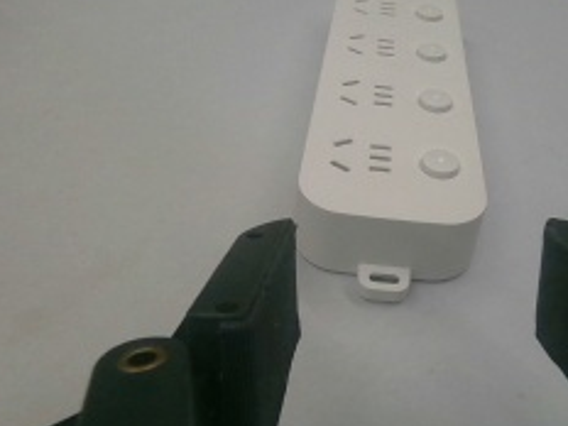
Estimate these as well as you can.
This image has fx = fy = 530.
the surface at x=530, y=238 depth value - 20.8 cm
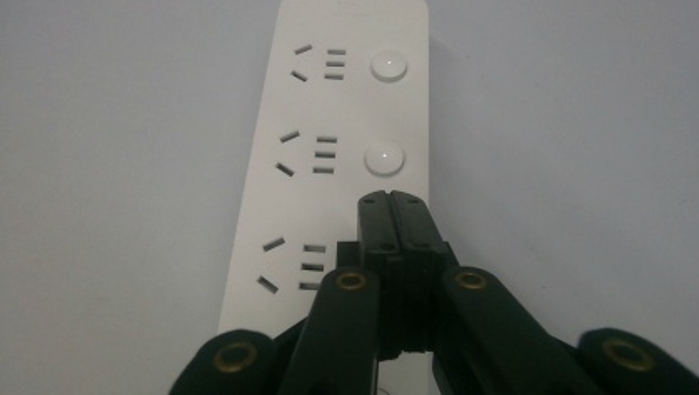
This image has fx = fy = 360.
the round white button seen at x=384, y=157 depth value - 12.8 cm
